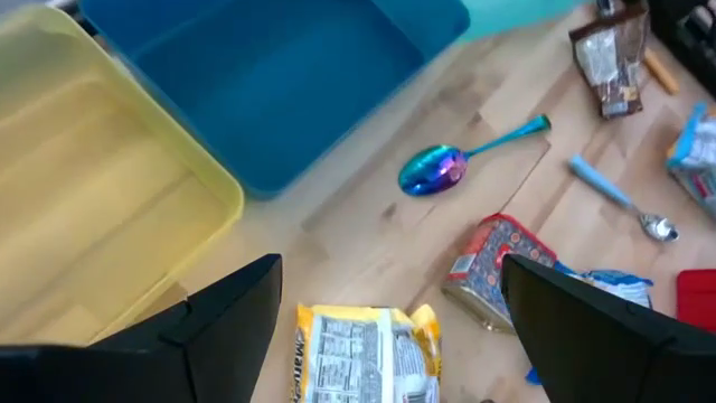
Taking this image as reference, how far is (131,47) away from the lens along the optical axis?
0.961ft

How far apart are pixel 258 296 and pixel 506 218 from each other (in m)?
0.269

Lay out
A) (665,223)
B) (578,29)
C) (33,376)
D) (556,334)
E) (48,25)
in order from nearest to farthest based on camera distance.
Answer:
(33,376) → (556,334) → (48,25) → (665,223) → (578,29)

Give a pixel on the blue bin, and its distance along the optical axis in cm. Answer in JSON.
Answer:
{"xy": [280, 83], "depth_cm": 32.9}

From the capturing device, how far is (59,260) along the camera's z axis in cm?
25.1

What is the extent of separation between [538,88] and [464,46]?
101mm

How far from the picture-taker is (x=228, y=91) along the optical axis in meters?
0.314

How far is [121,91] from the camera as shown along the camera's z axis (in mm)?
275

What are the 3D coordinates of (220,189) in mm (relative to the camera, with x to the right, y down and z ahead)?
(-106, -12, 273)

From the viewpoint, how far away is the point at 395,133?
1.149 feet

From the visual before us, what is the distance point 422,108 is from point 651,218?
11.64 inches

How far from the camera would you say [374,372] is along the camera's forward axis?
0.831 ft

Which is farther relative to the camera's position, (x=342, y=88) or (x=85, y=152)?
(x=342, y=88)

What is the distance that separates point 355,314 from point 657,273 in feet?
1.175

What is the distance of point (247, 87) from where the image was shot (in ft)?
1.049

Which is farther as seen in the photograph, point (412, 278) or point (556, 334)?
point (412, 278)

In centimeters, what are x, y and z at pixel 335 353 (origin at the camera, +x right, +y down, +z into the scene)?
(-1.8, 10.4, 25.3)

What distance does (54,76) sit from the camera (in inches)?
10.71
